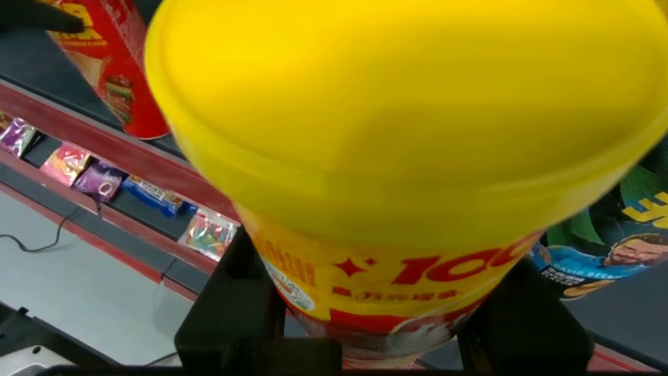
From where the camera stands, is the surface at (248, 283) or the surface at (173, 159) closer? The surface at (248, 283).
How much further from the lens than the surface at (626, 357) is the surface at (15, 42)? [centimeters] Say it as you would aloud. Twenty-one centimetres.
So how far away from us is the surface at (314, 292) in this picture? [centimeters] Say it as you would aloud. Six centimetres.
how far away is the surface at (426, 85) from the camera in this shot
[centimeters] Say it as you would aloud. Five centimetres.
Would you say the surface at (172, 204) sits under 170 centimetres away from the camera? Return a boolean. True
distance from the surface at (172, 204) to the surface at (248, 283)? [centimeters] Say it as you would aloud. Seventy-five centimetres.
